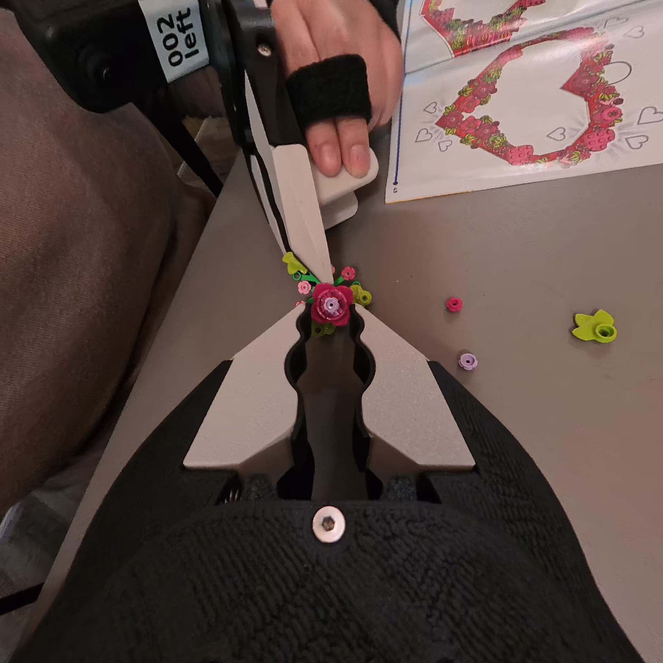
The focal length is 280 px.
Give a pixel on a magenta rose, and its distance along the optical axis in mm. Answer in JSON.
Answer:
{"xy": [330, 305], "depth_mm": 139}

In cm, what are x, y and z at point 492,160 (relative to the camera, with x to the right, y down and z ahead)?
(9.5, -10.1, 16.4)

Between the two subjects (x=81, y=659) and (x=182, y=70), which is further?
(x=182, y=70)

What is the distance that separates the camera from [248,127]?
0.539 feet

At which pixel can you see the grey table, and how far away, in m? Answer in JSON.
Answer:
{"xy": [502, 251], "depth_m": 0.145}

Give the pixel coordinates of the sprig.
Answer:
(360, 296)

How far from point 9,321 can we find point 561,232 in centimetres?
27.7

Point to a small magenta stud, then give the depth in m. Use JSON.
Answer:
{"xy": [453, 304], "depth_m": 0.143}

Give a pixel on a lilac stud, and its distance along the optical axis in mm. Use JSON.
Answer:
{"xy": [467, 361], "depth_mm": 130}

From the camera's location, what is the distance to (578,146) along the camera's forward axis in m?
0.15

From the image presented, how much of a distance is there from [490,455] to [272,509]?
51 millimetres

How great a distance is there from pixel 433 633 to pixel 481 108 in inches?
9.58

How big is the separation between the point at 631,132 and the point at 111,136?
28.4 centimetres

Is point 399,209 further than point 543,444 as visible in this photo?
Yes

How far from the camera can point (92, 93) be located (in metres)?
0.14

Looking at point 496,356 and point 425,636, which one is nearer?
point 425,636

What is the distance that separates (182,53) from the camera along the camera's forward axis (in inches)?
6.29

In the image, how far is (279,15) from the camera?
0.13 metres

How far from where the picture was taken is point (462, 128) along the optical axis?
17.8 centimetres

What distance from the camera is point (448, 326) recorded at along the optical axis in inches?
5.55

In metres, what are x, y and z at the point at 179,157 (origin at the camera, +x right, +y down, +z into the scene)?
(-0.839, -0.957, 1.531)

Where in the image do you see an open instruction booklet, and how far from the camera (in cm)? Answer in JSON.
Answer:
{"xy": [538, 107], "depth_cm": 16.3}

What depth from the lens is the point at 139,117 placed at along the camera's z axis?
0.635ft
